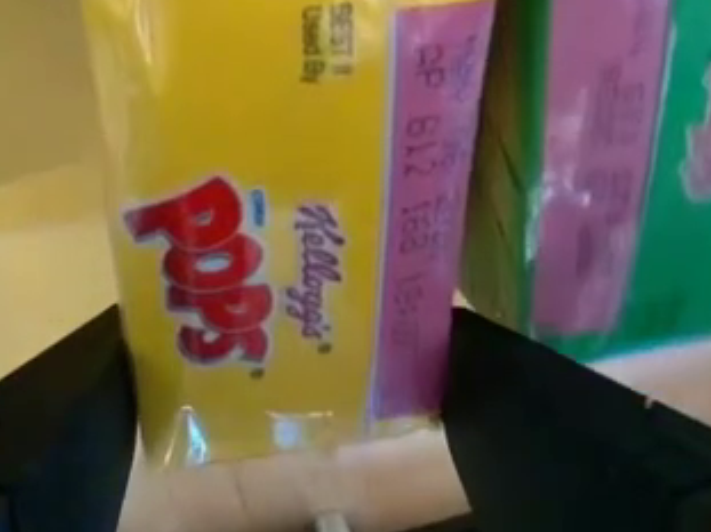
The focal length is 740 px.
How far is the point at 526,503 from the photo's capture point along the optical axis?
8.7cm

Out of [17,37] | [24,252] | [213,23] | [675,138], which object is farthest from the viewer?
[24,252]

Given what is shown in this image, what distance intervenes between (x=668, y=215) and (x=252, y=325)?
5.0cm

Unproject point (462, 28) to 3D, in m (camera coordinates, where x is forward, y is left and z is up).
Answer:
(0.075, -0.010, 0.023)

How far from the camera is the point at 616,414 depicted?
0.08 meters

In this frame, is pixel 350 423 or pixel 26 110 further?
pixel 26 110

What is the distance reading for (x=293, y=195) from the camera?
0.08 metres

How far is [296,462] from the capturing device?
279 millimetres

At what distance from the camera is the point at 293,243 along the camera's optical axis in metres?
0.08

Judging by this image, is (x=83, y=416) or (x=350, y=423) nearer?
(x=83, y=416)

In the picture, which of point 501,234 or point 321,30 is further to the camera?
point 501,234

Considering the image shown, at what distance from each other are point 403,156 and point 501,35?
0.76 inches

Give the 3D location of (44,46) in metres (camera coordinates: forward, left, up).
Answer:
(0.180, 0.080, 0.057)

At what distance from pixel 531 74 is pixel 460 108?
1.0cm

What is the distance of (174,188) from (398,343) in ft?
0.11

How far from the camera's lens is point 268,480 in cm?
28.0

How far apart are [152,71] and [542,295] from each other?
0.180 feet

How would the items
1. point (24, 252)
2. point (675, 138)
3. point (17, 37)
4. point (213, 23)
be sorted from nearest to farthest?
point (213, 23), point (675, 138), point (17, 37), point (24, 252)

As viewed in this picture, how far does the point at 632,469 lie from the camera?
70 millimetres

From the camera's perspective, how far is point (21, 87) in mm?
183

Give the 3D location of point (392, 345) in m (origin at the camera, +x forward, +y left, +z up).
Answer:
(0.095, -0.004, -0.010)

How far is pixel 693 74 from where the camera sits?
0.09 m

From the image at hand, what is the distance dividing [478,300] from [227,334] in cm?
3.7
